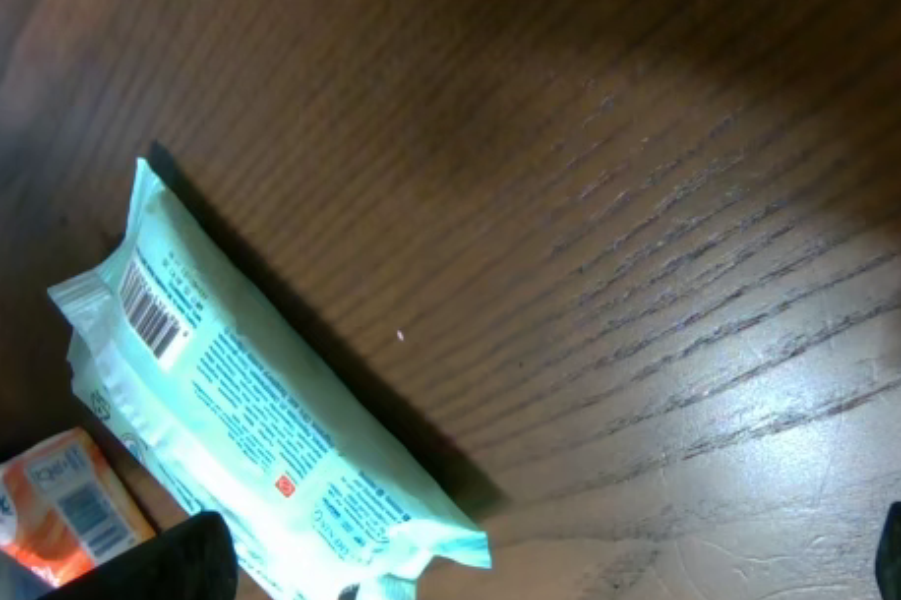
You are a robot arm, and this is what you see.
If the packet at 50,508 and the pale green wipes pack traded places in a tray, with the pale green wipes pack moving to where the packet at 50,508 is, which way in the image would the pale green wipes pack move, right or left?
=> left
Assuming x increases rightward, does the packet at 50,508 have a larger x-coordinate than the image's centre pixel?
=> no
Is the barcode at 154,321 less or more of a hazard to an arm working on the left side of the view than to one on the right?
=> more
